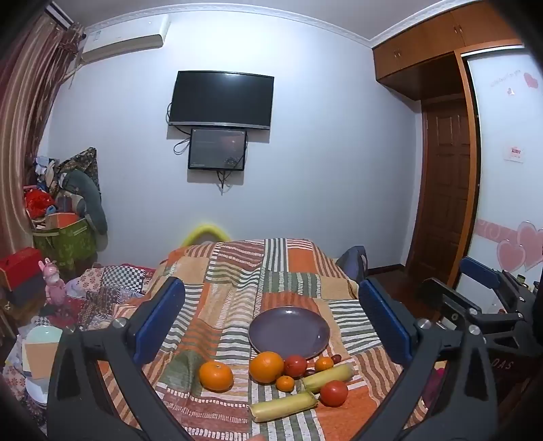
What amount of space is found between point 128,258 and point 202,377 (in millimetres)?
1546

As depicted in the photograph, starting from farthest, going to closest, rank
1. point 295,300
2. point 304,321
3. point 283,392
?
point 295,300 > point 304,321 > point 283,392

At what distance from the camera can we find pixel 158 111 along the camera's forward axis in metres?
1.233

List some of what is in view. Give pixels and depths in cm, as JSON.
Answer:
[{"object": "smaller screen", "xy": [217, 149], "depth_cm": 133.4}, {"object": "striped patchwork blanket", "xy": [234, 271], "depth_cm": 70.0}, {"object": "red tomato", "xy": [295, 366], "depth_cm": 31.5}]

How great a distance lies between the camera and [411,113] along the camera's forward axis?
1.761m

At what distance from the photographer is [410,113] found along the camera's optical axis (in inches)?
69.05

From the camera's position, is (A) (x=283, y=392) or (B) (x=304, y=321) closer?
(A) (x=283, y=392)

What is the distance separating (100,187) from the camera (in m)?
1.217

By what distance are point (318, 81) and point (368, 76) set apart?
0.617 metres

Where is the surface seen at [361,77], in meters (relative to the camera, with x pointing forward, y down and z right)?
(1.536, -1.357, 0.855)

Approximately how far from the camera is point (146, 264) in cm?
144.1

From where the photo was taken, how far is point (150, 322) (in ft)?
0.239

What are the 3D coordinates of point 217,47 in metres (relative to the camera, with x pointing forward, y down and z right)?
(1.208, -1.372, -0.441)

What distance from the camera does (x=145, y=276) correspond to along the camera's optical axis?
0.814 metres

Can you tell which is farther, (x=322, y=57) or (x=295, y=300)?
(x=322, y=57)

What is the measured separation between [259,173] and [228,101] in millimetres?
588

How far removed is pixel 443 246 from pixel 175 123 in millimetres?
2574

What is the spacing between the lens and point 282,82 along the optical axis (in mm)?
1404
